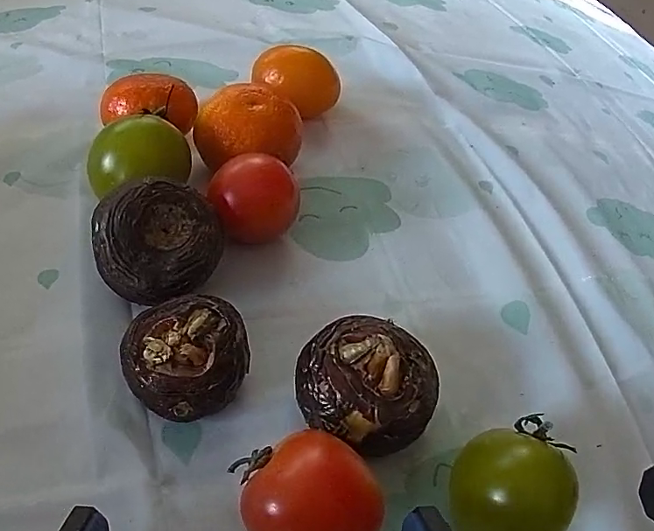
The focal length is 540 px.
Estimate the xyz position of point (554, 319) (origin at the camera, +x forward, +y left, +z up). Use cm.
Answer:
(20.0, -9.0, -1.8)

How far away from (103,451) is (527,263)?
177mm

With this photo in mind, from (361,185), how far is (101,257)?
4.51 inches

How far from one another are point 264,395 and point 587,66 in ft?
1.431

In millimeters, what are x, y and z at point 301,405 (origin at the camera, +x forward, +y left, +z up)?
(144, 7, -38)

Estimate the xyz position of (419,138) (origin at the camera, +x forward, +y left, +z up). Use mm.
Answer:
(260, -46, 64)

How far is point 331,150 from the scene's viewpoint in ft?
0.781

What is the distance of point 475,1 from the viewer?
46.2cm

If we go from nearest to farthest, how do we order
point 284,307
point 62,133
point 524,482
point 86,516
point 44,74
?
point 86,516
point 524,482
point 284,307
point 62,133
point 44,74

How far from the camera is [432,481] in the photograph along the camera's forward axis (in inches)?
5.73

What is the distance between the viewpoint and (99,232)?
5.79 inches

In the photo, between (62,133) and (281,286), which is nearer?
(281,286)

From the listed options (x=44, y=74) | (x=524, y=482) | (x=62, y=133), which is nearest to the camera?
(x=524, y=482)

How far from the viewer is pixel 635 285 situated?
230 mm

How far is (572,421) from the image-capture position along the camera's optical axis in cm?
17.1

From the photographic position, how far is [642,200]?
11.36 inches

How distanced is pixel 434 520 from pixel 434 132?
0.208 m

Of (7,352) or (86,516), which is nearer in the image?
(86,516)

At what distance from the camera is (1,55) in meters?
0.259

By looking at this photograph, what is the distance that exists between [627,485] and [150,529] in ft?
0.521

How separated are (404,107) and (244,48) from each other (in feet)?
0.313

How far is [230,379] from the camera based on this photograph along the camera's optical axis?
0.138 meters

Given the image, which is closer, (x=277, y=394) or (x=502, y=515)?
(x=502, y=515)
